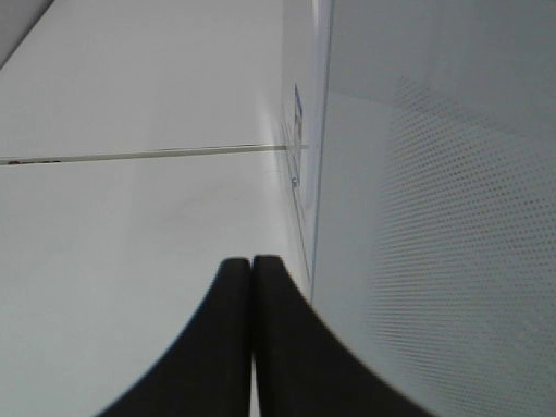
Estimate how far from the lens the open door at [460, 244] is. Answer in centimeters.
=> 20 cm
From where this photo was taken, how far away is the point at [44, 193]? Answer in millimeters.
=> 460 mm
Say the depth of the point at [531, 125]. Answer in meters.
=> 0.16 m
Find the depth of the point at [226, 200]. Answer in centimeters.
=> 45 cm
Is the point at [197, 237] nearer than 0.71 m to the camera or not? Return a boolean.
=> True
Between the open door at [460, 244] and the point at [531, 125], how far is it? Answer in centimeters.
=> 5 cm
